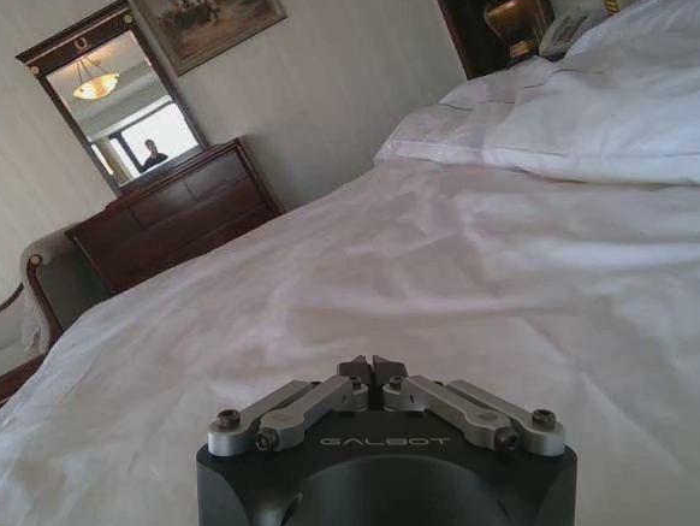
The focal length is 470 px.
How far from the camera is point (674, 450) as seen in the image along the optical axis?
0.26 m

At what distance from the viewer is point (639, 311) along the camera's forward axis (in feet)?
1.17

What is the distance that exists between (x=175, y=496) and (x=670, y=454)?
381 mm

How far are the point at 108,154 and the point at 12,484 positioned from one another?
9.365ft

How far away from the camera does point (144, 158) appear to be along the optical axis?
3.06 m

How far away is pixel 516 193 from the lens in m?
0.62

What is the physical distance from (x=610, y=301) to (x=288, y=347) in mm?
340

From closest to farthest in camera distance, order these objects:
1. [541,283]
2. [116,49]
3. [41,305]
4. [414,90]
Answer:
[541,283] < [41,305] < [116,49] < [414,90]

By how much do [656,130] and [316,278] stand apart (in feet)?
1.46

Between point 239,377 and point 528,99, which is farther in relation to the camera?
point 528,99

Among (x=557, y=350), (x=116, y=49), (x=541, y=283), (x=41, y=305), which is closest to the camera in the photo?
(x=557, y=350)

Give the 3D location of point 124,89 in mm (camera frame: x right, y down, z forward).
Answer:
(-1414, -1087, 2918)

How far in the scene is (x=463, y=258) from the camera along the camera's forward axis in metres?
0.56

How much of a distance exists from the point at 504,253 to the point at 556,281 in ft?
0.29

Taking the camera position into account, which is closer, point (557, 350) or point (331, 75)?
point (557, 350)

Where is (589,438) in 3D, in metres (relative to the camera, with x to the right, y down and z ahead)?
(0.150, 0.110, 0.294)

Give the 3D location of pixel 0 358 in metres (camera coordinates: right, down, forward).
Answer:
(-2.182, 0.594, 2.897)

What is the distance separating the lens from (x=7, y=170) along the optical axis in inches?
117.42

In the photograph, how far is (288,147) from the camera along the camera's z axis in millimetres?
3205

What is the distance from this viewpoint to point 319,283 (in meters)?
0.67

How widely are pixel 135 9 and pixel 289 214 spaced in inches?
92.35

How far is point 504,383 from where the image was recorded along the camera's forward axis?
36.6 cm
